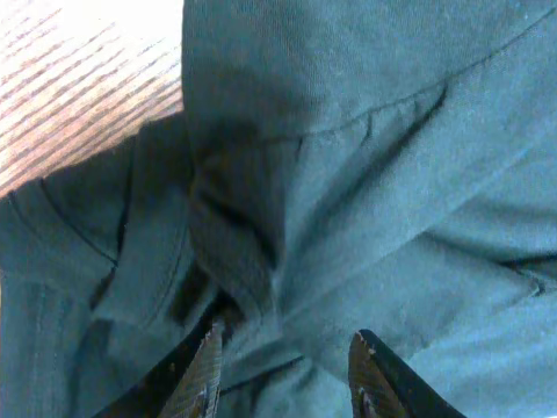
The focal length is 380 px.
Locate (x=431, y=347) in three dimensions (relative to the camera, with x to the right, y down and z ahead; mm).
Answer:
(72, 66, 176)

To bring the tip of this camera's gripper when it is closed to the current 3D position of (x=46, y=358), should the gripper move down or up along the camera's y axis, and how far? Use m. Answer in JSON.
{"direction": "down", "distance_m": 0.032}

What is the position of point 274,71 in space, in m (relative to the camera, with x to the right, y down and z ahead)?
(-0.001, -0.050, 0.136)

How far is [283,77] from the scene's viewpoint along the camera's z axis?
0.136 meters

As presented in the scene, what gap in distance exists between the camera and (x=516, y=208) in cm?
16.7

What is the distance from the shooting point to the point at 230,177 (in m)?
0.143

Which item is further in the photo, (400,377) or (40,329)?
(40,329)

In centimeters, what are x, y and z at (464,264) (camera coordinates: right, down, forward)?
(8.2, 2.4, 16.4)

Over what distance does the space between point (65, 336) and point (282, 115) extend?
0.134m

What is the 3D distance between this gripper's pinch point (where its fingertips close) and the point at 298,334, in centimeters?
7.8

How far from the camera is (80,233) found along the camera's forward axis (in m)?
0.144

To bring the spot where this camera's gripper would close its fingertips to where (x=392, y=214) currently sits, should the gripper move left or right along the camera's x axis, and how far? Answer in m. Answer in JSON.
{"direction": "right", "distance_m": 0.044}

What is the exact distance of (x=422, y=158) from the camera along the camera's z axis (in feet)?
0.470

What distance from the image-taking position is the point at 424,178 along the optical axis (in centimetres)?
14.6

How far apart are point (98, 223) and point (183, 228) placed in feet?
0.106

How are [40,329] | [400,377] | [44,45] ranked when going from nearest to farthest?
[400,377]
[44,45]
[40,329]

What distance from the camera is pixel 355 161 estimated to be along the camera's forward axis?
0.475 feet

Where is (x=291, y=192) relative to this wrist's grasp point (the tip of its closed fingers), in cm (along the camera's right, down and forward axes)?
(0.4, -4.0, 4.8)

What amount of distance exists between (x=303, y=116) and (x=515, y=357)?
0.169 meters

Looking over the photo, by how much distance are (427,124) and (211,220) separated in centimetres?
9.0

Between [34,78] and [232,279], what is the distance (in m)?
0.103

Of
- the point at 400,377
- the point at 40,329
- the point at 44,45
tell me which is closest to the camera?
the point at 400,377

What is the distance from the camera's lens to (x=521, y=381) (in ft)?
0.657

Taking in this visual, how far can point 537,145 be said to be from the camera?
15.8 centimetres

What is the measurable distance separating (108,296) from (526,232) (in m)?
0.184

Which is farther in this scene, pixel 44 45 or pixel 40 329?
pixel 40 329

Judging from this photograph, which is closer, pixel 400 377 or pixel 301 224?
pixel 400 377
